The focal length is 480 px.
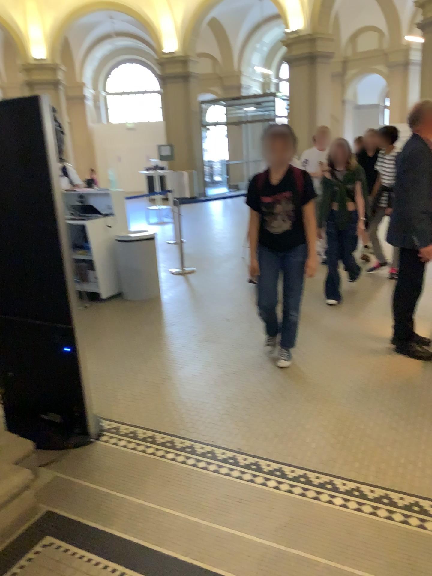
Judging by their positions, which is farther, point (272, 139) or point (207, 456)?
point (272, 139)

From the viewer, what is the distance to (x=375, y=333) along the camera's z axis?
13.1 feet

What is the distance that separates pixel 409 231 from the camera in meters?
3.17

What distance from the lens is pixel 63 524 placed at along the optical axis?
6.82 ft

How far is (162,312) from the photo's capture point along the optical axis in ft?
15.5

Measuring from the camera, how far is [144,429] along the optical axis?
2.74 meters

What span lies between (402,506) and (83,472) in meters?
1.52

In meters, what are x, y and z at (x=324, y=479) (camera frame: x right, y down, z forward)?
(0.51, 0.91, 2.26)

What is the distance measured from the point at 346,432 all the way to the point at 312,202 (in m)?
1.70

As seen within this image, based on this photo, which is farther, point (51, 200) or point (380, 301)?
point (380, 301)

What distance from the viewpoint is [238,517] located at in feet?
6.74

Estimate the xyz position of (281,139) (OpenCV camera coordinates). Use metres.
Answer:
(0.41, -0.93, 3.02)

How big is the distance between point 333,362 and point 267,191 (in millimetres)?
1321

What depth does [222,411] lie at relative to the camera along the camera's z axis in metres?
2.90

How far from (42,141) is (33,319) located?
0.97 m

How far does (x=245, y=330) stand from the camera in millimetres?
4188

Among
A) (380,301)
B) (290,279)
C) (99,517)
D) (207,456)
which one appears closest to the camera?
(99,517)

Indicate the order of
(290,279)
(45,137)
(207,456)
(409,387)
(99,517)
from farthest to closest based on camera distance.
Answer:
(290,279) > (409,387) > (207,456) > (45,137) > (99,517)

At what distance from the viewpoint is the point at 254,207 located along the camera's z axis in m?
3.24

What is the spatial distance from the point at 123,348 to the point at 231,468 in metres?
1.78

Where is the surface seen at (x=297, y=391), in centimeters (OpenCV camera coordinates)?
(52, 68, 309)

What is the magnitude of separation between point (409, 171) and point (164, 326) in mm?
2421
